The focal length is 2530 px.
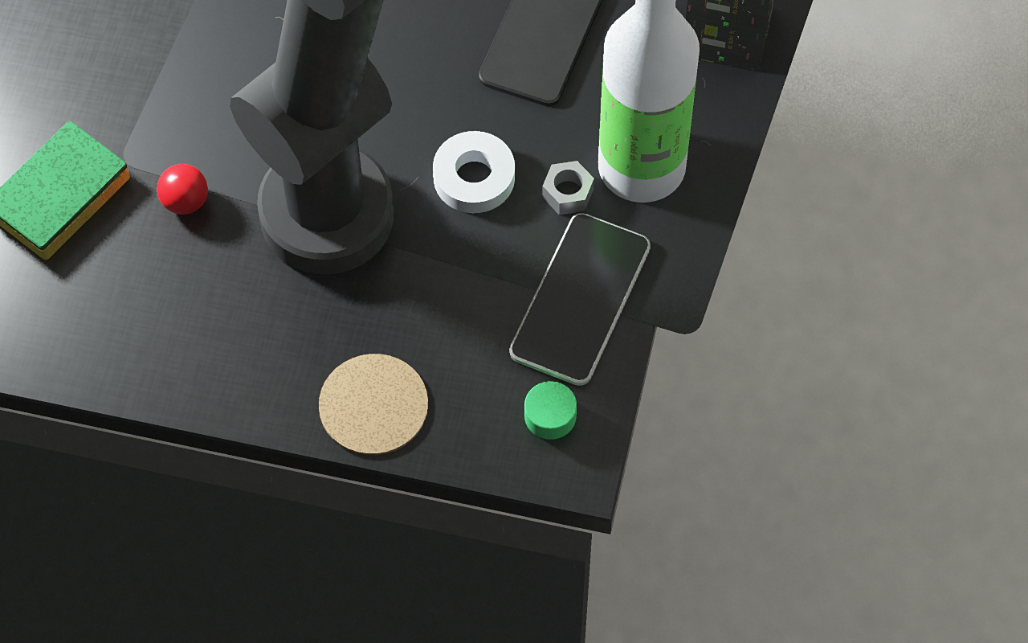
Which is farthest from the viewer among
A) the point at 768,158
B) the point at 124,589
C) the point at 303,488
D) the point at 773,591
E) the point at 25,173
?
the point at 768,158

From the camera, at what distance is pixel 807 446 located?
287.7 cm

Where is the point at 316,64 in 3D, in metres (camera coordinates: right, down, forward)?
(-0.143, -0.186, 1.828)

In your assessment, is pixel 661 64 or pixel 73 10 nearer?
pixel 661 64

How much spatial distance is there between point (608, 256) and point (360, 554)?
541 mm

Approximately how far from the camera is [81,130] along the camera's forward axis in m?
2.170

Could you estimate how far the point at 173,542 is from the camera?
172.9cm

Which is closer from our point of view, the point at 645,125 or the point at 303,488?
the point at 303,488

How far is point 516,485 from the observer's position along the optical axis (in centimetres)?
205.0

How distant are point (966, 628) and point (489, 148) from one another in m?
0.939

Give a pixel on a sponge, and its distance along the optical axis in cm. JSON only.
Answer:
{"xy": [59, 190], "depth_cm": 214.4}

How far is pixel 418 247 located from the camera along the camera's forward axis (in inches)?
84.49

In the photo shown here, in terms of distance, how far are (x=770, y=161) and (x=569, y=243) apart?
95.0 cm

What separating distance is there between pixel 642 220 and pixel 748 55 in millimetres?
179

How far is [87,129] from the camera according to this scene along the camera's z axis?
2.199 meters

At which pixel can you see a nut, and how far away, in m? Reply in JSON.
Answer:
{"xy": [568, 175], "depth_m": 2.165}

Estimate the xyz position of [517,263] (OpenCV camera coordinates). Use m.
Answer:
(0.003, -0.049, 2.139)

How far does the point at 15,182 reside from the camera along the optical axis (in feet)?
7.045

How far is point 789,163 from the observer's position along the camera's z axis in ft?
9.974
